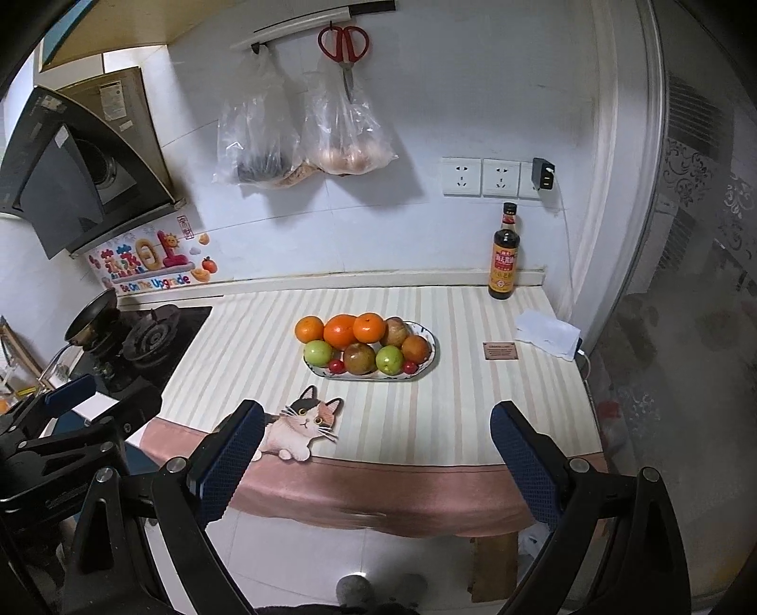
Would the sauce bottle at (506,238) have to move leftward in the picture to reach its centre?
Answer:
yes
Is the sauce bottle at (506,238) the wrong answer to 'which is more to the right in this image, the sauce bottle at (506,238) or the orange at (369,327)?'
Answer:
no
If y increases upward from the bottom of the image, is the y of the green apple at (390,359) minus the y of the sauce bottle at (506,238) negative or positive?
Answer:
negative
